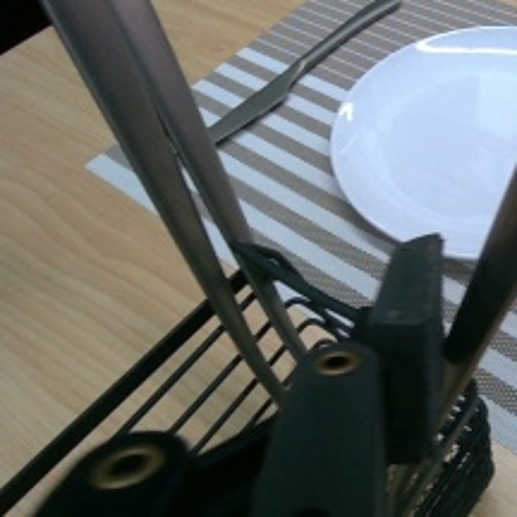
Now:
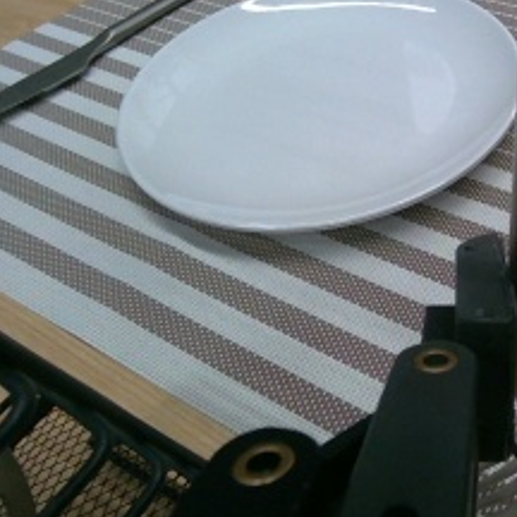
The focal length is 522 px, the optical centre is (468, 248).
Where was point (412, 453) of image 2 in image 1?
on the gripper
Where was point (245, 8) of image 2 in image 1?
[420, 48]
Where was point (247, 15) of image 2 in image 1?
[423, 55]
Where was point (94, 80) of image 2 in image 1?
[293, 105]
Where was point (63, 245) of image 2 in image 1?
[297, 250]
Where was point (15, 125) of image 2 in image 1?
[240, 143]
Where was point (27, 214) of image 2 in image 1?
[265, 222]
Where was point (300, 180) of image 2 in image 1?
[474, 213]
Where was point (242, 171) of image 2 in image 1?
[428, 201]
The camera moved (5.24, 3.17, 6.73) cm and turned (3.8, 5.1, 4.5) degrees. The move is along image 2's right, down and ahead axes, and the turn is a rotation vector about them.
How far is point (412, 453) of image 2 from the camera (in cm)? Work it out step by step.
Same point in image 1: it moves with the camera, so can't triangulate
Depth ≈ 5.5 cm
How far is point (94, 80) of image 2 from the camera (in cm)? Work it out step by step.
Same point in image 1: (293, 105)
Lens distortion: small
With the camera's turn undone = (293, 105) rotated by (-3.8, -5.1, -4.5) degrees = (233, 153)
Shift in x = 233 − 94 = 139 px
Pixels from centre = 233 − 468 = -235 px
Depth = (focal length × move right − pixels from centre × move ahead) / shift = (522 × 5.24 − (-235) × 6.73) / 139 = (2735.28 − (-1581.55)) / 139 = 4316.83 / 139 = 31.1 cm
